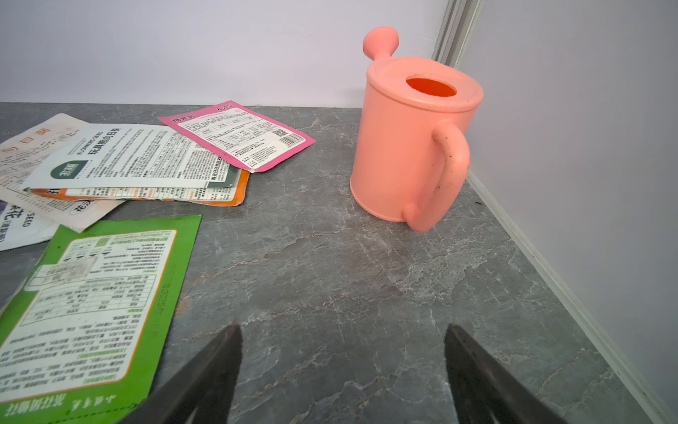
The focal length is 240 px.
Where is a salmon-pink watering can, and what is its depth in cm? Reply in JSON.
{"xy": [422, 99], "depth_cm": 17.0}
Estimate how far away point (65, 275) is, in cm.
17.8
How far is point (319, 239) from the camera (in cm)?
22.1
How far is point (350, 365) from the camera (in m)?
0.156
